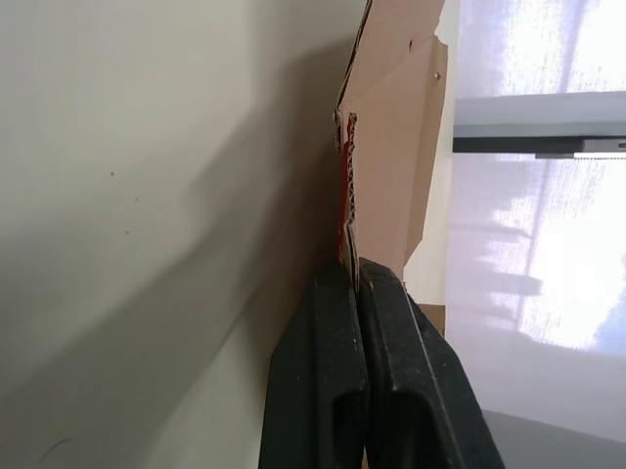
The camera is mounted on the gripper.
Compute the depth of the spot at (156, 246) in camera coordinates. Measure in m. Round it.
0.07 metres
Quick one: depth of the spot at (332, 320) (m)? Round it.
0.07 metres
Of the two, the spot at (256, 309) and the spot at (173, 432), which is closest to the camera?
the spot at (173, 432)
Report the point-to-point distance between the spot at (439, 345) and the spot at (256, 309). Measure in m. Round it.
0.05 metres
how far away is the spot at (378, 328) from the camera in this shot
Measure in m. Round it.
0.07 metres
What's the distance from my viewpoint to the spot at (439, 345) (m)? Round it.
0.07 metres
